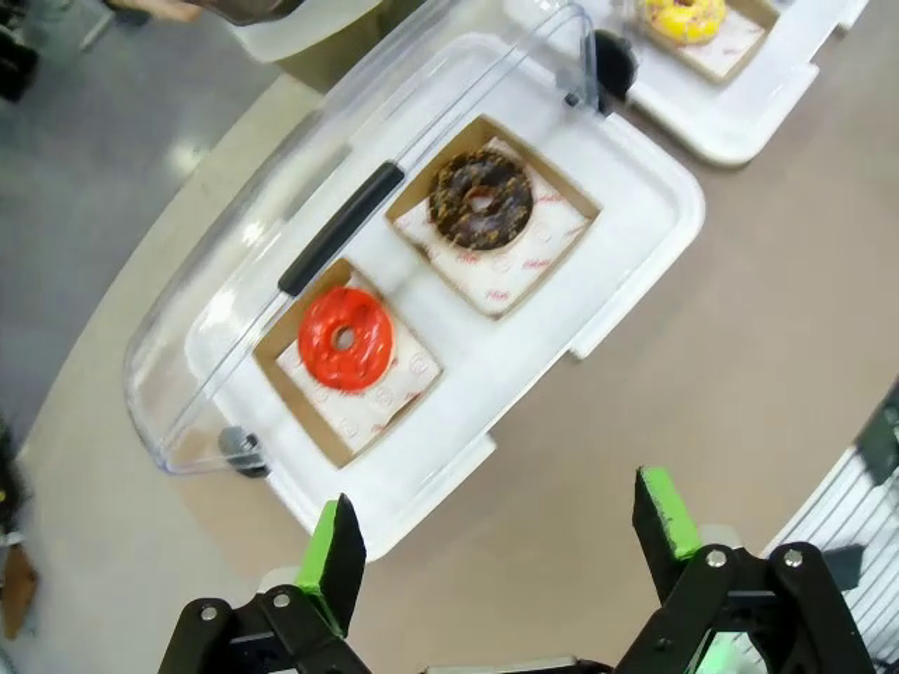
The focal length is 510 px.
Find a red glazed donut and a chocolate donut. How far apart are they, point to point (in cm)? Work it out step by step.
Red glazed donut: pixel (344, 329), depth: about 44.4 cm
Chocolate donut: pixel (479, 200), depth: about 42.4 cm
Difference across the image: about 16.2 cm
Depth difference = 44.4 - 42.4 = 2.0 cm
Straight-line distance = sqrt(difference across the image^2 + depth difference^2) = sqrt(16.2^2 + 2.0^2) = 16.3 cm
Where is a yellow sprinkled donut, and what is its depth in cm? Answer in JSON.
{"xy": [688, 21], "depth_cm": 38.5}
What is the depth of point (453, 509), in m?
0.441
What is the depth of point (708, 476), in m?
0.395
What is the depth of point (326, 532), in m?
0.118
